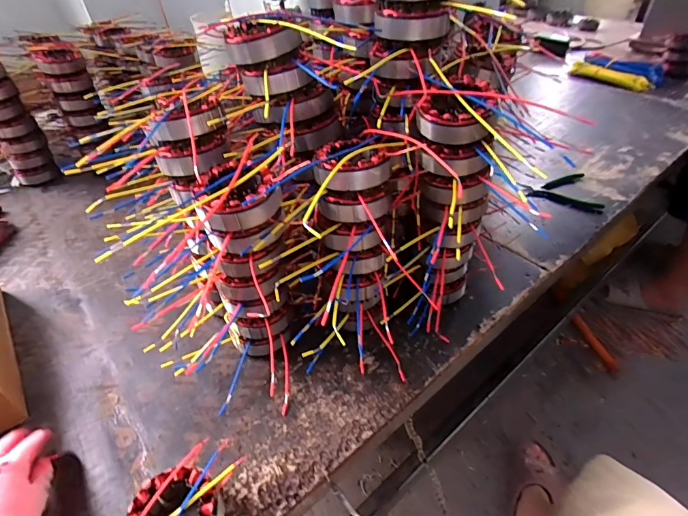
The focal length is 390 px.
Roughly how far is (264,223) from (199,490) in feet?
0.89

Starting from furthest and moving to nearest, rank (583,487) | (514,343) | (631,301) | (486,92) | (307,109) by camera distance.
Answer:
(631,301) → (514,343) → (583,487) → (307,109) → (486,92)

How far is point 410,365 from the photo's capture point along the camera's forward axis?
520 millimetres

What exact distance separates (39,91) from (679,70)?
1.82 metres

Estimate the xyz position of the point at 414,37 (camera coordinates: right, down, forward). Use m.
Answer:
(0.084, -0.262, 0.460)

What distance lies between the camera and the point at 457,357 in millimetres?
523

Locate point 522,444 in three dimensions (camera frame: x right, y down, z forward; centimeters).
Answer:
(42.9, 44.9, 92.8)

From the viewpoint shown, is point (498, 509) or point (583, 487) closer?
point (583, 487)

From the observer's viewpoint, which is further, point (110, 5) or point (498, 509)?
point (110, 5)

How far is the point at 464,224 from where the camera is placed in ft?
1.62

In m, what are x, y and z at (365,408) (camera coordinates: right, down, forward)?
(0.026, 0.185, 0.476)

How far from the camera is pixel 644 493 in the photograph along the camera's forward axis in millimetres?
511

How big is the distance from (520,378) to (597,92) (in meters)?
0.87

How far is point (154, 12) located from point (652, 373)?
1.90 meters

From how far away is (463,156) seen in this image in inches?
16.84

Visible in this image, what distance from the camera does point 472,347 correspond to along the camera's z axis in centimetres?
53.3

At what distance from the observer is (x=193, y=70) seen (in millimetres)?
678

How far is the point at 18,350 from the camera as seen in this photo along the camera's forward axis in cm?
56.1

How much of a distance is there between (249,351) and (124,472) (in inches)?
7.45

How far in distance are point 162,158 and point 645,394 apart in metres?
1.24

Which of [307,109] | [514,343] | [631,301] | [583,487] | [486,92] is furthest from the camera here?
[631,301]

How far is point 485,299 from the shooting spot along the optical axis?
1.954ft
